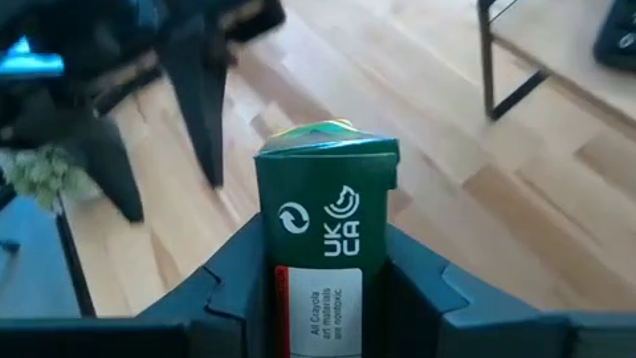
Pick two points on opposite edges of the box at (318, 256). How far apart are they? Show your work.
Actual span ≈ 2.2 cm
Opposite edges: (266, 256), (387, 256)
Span in the image = 387 - 266 = 121 px
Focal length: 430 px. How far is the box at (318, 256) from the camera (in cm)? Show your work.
Distance = focal length · actual span / span in the image = 430 · 2.2 / 121 = 7.8 cm
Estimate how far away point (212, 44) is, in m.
0.219
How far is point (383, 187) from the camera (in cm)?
7.8
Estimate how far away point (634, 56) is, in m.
0.267
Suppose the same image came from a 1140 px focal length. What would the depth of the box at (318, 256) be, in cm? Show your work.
Distance = focal length · actual span / span in the image = 1140 · 2.2 / 121 = 20.7 cm
